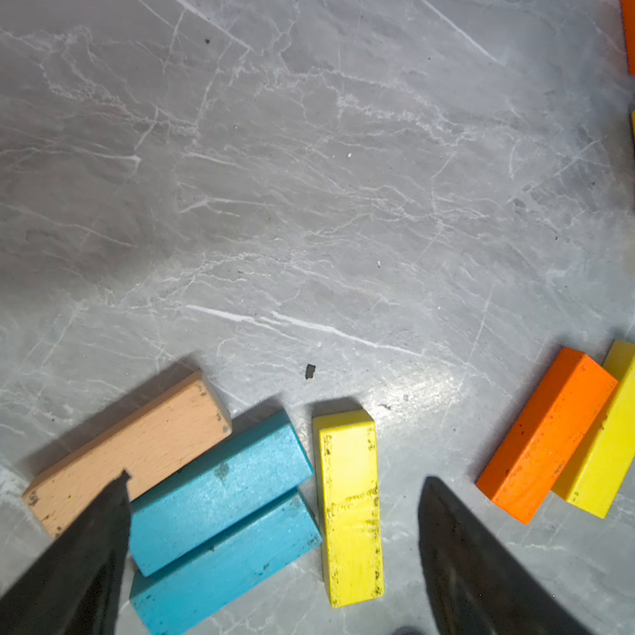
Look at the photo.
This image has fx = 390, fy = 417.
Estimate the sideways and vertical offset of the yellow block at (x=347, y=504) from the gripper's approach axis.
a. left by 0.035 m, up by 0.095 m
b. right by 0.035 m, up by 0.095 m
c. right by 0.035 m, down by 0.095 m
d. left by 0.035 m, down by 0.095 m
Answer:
c
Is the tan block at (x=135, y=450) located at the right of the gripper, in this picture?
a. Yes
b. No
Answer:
b
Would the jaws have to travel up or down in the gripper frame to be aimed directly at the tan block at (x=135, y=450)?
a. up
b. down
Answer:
b
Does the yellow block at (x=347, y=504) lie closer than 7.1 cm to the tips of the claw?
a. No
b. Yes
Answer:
a
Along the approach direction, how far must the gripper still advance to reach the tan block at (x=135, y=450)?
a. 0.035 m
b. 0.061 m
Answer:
b
